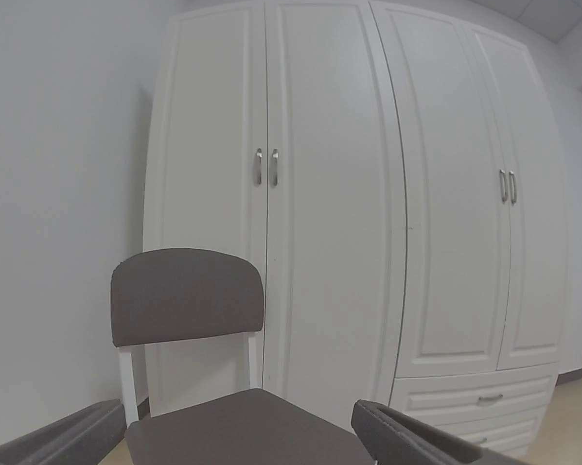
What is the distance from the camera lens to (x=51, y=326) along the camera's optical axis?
0.48 m

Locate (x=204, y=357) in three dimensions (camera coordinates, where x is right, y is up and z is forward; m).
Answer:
(-0.252, -0.375, 0.667)

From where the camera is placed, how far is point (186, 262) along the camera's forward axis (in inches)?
20.59

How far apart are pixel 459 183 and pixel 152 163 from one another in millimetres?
963

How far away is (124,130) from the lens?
913 mm

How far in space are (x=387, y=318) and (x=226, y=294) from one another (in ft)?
1.50

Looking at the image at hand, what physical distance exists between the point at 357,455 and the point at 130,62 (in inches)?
61.66

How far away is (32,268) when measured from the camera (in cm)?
44.7

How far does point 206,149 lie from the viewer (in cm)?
74.6

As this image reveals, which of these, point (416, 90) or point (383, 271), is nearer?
point (383, 271)

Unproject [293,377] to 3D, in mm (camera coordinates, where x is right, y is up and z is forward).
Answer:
(21, -419, 665)

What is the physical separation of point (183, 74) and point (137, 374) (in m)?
1.17

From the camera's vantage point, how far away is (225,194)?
0.73 metres

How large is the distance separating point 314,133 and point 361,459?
797 mm

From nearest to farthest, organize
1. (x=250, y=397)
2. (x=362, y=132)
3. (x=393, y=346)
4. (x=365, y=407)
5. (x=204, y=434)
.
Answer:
1. (x=365, y=407)
2. (x=204, y=434)
3. (x=250, y=397)
4. (x=393, y=346)
5. (x=362, y=132)

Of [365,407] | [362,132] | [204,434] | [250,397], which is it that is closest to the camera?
[365,407]

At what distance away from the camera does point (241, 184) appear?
0.73 metres

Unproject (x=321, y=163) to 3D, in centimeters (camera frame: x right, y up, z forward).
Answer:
(8.9, 19.7, 73.9)

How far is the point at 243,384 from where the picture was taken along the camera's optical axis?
65.8 cm

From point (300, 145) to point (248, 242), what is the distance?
32.1 cm

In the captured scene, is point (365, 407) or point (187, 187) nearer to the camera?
point (365, 407)

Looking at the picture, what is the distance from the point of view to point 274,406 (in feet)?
1.64
